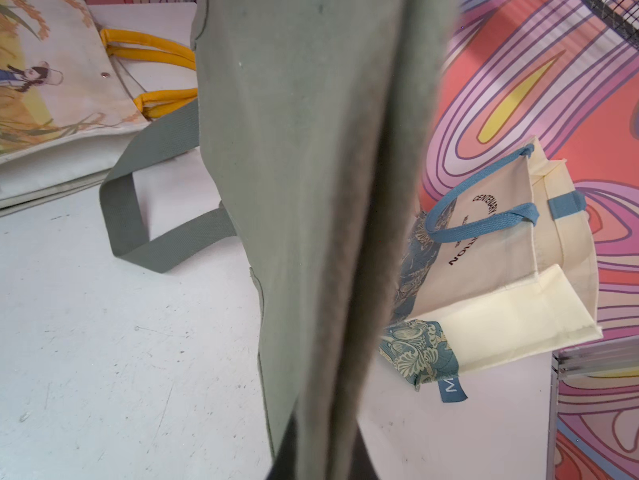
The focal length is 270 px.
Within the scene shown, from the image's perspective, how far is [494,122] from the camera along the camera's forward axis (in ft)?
1.543

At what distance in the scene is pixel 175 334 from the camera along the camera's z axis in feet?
1.051

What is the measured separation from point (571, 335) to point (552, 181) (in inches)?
10.88

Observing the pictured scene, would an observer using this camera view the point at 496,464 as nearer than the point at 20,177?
No

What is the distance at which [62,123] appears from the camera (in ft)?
1.150

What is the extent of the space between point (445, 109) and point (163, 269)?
21.07 inches

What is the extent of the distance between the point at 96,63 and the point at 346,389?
1.921ft

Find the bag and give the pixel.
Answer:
[306,166]

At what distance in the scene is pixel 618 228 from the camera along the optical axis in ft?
1.424

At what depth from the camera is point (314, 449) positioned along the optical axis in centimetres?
6.3

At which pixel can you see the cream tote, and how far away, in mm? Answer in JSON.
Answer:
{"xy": [493, 283], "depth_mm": 255}

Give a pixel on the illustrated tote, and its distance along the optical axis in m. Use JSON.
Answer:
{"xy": [8, 82], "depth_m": 0.352}

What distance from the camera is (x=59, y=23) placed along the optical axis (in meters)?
0.415

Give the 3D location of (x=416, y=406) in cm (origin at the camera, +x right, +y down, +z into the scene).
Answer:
(14.2, 22.6, 38.8)

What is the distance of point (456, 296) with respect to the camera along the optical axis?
0.286 metres

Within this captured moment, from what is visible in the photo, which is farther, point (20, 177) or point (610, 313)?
point (610, 313)

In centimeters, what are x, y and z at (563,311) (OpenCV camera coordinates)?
(21.7, 5.9, 23.4)

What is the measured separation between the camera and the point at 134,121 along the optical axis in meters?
0.370

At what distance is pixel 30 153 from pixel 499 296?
518 millimetres

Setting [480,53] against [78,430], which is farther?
[480,53]
